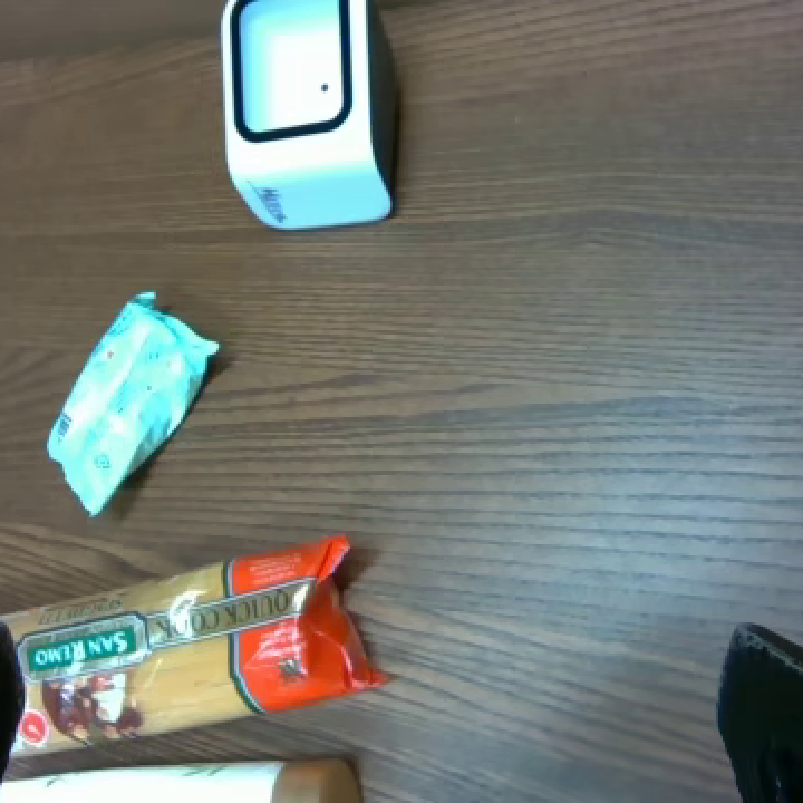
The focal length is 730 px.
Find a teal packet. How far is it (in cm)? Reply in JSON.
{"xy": [141, 378], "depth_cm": 43.9}
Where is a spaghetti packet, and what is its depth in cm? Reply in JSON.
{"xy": [217, 645], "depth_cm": 35.5}
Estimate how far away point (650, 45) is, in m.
0.41
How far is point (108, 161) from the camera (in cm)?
53.9
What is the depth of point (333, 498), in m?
0.40
